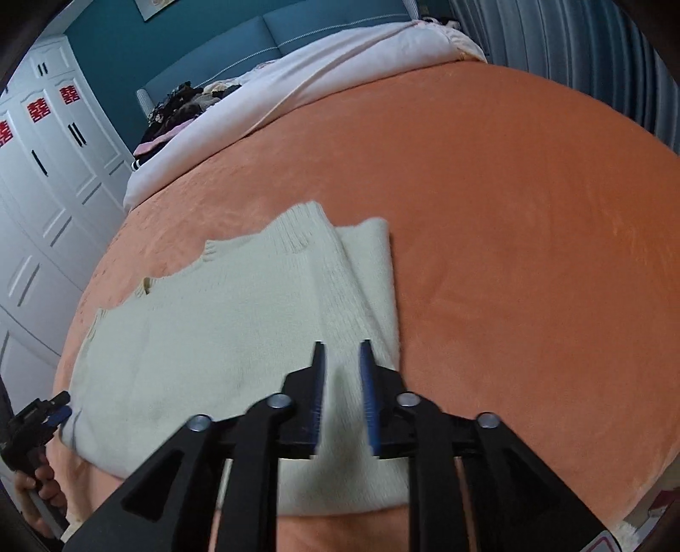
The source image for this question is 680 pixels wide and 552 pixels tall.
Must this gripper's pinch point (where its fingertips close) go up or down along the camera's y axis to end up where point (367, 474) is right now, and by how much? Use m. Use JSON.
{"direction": "down", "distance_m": 0.060}

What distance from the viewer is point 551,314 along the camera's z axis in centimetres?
13.4

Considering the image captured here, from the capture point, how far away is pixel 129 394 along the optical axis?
183mm

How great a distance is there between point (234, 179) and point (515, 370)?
0.532 m

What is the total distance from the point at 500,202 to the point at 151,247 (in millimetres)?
584

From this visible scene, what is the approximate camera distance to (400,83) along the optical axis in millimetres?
615

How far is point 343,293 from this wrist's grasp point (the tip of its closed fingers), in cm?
5.6

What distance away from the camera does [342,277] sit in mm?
184

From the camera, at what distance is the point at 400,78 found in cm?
66.8

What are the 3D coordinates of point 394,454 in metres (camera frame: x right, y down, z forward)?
(0.015, 0.050, 0.066)

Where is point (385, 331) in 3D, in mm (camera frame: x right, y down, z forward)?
(25, 27, 157)

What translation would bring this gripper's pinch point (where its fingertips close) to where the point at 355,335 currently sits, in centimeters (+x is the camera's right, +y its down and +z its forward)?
(0.6, -0.8, 2.5)

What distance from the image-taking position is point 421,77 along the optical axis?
0.626 metres

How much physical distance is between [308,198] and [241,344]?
0.203 metres

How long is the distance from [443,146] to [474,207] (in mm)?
141

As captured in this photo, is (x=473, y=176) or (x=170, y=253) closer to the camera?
(x=473, y=176)

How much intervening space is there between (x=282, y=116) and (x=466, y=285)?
2.694 ft

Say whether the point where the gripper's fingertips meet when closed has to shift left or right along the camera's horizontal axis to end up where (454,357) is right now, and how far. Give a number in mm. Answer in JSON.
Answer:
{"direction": "right", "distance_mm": 65}

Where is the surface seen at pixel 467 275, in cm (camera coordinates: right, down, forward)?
(8.9, -0.8, 17.5)

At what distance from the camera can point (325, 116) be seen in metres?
0.544

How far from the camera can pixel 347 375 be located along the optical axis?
0.141 metres

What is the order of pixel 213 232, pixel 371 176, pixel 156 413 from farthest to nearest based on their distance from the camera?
pixel 213 232
pixel 371 176
pixel 156 413

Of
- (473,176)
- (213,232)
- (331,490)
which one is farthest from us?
(213,232)

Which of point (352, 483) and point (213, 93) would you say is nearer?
point (352, 483)

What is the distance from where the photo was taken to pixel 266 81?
0.673 m

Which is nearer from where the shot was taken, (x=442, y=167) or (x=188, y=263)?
(x=442, y=167)

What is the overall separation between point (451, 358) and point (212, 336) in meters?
0.181
